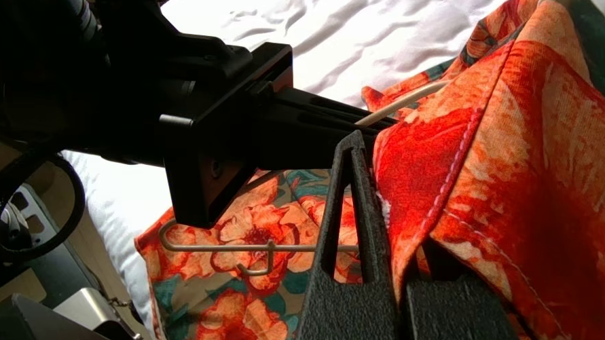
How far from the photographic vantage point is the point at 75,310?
543 millimetres

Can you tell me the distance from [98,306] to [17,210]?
7.40 inches

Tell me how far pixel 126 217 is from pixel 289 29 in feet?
1.12

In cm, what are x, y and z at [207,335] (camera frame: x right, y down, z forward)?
(-10.2, 17.9, 48.7)

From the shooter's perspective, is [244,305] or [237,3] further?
[237,3]

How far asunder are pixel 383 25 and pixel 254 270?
36.2 cm

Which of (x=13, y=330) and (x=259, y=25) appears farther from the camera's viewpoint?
(x=259, y=25)

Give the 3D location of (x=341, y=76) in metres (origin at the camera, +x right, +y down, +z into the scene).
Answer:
(0.052, -0.125, 0.575)

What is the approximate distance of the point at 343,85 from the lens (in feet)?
1.86

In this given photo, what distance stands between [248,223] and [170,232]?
0.10 meters

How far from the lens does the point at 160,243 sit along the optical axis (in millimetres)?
539

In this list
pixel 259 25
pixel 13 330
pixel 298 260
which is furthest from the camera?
pixel 259 25

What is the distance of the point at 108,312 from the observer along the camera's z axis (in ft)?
1.76

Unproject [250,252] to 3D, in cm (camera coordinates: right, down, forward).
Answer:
(-5.8, 9.2, 50.6)

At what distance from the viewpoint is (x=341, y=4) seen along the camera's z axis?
625 mm

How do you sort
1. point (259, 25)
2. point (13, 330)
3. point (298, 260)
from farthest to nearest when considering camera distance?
point (259, 25) > point (298, 260) > point (13, 330)

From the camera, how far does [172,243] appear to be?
53.4 centimetres

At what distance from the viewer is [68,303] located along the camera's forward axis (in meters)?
0.55

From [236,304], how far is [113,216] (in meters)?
0.23

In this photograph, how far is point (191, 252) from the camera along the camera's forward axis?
527 millimetres

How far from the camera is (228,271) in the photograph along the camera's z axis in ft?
1.66

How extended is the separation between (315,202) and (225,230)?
0.11 m

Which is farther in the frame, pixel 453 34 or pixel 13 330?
pixel 453 34
